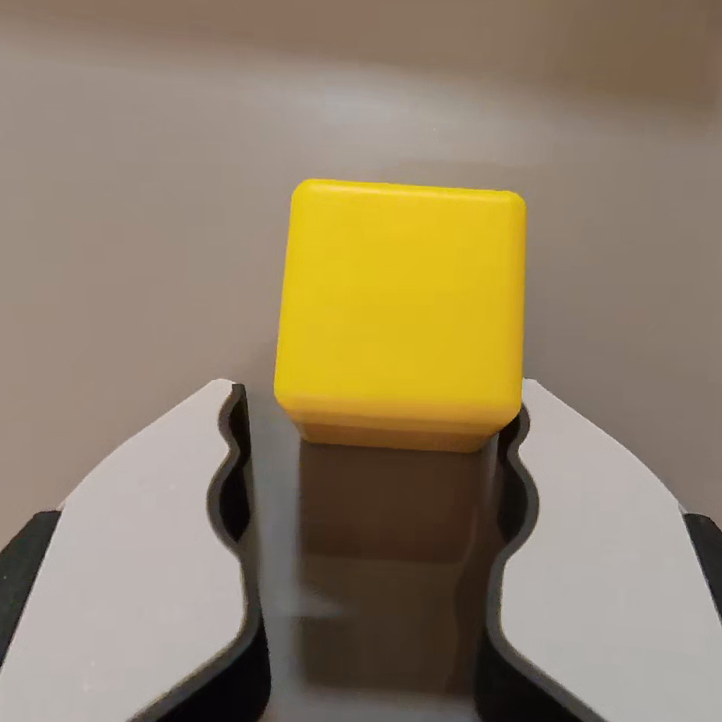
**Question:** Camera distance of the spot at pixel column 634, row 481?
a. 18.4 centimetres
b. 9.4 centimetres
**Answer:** b. 9.4 centimetres

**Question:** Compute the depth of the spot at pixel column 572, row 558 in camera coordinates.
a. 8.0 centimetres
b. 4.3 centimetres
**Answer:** a. 8.0 centimetres

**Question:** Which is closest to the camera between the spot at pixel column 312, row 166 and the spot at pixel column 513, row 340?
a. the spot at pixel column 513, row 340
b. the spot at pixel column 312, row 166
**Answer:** a. the spot at pixel column 513, row 340

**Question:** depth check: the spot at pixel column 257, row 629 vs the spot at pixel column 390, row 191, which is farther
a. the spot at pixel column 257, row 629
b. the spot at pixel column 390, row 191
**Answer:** b. the spot at pixel column 390, row 191

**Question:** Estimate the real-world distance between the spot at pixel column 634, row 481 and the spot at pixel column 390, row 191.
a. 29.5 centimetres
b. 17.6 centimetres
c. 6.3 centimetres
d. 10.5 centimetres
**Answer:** c. 6.3 centimetres

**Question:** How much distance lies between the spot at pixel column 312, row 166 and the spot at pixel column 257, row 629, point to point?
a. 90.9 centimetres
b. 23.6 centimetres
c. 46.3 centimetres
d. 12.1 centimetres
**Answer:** d. 12.1 centimetres

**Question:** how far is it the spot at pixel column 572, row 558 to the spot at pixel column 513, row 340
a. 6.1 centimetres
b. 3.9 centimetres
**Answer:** b. 3.9 centimetres

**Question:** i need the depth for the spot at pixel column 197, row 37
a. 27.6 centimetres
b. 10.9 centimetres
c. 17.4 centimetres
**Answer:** c. 17.4 centimetres

